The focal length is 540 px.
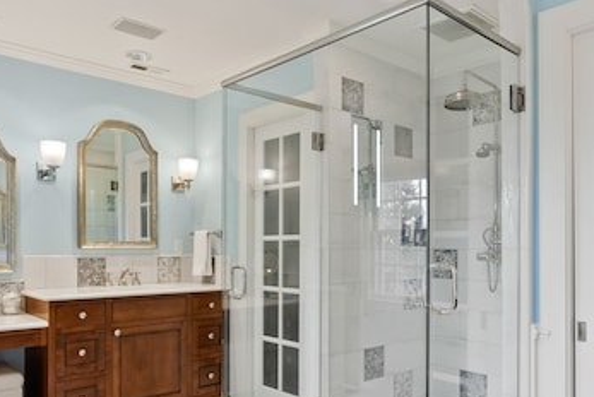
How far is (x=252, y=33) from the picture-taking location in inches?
137

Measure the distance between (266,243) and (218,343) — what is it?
3.63 feet

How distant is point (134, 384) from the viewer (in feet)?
10.9

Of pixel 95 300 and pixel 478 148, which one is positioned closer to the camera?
pixel 478 148

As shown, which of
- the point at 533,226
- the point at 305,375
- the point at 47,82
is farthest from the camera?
the point at 47,82

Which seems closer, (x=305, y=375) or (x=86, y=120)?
(x=305, y=375)

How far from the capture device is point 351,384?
289cm

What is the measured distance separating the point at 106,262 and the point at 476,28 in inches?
116

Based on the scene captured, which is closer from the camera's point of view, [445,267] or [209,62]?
[445,267]

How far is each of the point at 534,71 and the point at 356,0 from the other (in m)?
1.12

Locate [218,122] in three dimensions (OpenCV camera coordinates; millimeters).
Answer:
(-628, -591, 4376)

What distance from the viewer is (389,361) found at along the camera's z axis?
2786 mm

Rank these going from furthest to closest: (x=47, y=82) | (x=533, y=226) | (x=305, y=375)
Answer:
(x=47, y=82), (x=305, y=375), (x=533, y=226)

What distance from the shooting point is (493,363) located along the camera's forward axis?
7.86 feet

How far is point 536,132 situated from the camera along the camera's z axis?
226 cm

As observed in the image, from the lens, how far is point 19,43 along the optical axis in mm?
3552

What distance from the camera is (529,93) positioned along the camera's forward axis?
2.28 metres

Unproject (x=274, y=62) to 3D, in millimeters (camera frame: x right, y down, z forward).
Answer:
(-111, -663, 2756)

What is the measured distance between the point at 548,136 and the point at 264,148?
1.52 metres

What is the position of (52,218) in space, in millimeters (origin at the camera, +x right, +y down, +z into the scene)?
(-1688, 145, 3707)

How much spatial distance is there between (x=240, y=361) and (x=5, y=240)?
1755 mm

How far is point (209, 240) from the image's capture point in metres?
4.13

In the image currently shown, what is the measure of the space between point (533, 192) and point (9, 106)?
3.20m
